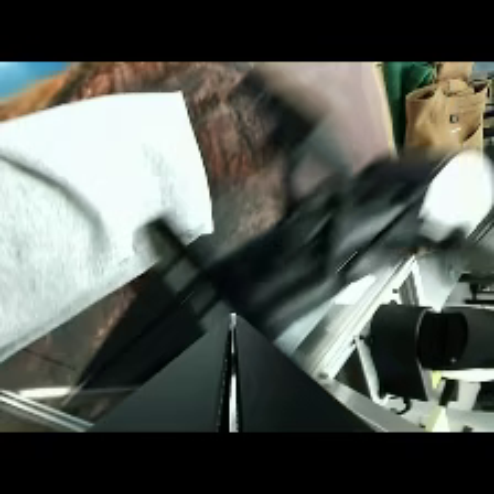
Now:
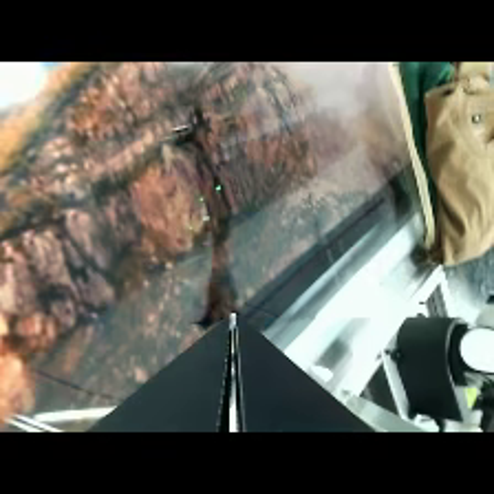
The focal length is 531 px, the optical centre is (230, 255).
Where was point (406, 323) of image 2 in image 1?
[380, 309]
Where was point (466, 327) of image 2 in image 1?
[436, 316]
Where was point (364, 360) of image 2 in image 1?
[340, 345]
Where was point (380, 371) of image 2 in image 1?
[354, 355]
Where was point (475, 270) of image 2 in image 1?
[445, 255]
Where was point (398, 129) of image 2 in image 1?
[379, 125]
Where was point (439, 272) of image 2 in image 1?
[413, 261]
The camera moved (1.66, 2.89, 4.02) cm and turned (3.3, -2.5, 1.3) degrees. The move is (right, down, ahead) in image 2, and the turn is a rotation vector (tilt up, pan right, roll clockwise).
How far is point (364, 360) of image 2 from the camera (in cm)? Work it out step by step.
Match in image 1: (340, 345)
Lens distortion: small
Without the rotation = (340, 345) rotated by (-3.3, 2.5, -1.3) degrees = (368, 375)
Shift in y = 375 - 360 = 15 px
Pixels from centre = 375 - 255 = 120 px
Depth = (focal length * move down - pixels from centre * move ahead) / shift = (531 * 2.89 - 120 * 4.02) / 15 = (1534.59 - 482.4) / 15 = 1052.19 / 15 = 70.1 cm
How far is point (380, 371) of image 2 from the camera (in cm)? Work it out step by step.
Match in image 1: (354, 355)
Lens distortion: small
Without the rotation = (354, 355) rotated by (-3.3, 2.5, -1.3) degrees = (383, 385)
Shift in y = 385 - 371 = 14 px
Pixels from centre = 385 - 255 = 130 px
Depth = (focal length * move down - pixels from centre * move ahead) / shift = (531 * 2.89 - 130 * 4.02) / 14 = (1534.59 - 522.6) / 14 = 1011.99 / 14 = 72.3 cm
